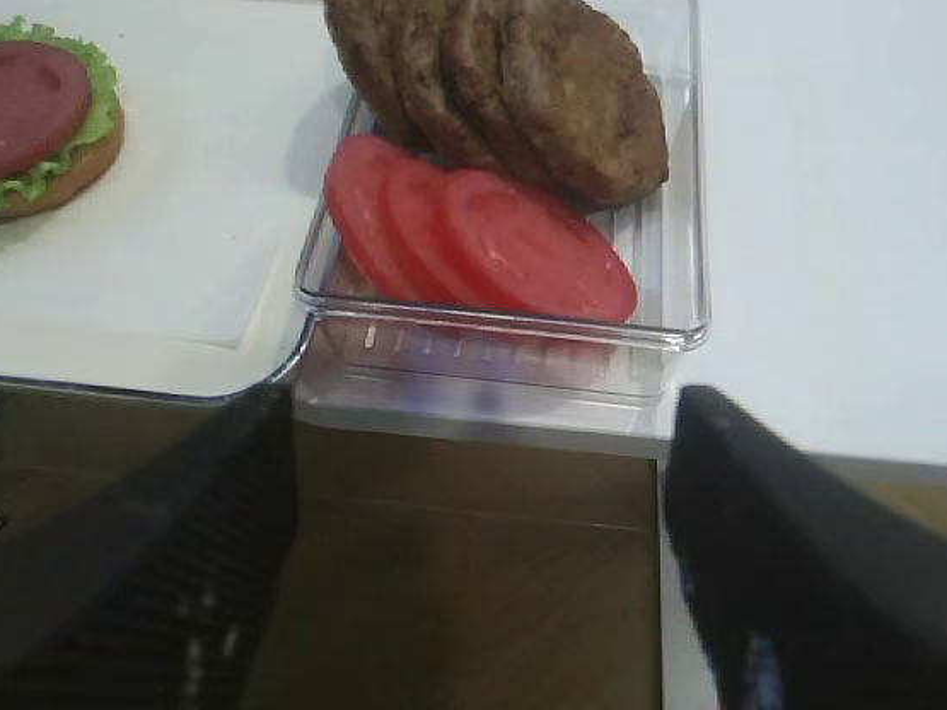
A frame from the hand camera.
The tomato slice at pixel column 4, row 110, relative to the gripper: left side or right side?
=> left
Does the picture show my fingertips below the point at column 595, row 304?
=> yes
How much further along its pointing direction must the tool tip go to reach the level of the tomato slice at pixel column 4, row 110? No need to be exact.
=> 9 in
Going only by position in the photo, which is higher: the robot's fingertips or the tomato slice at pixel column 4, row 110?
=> the tomato slice at pixel column 4, row 110
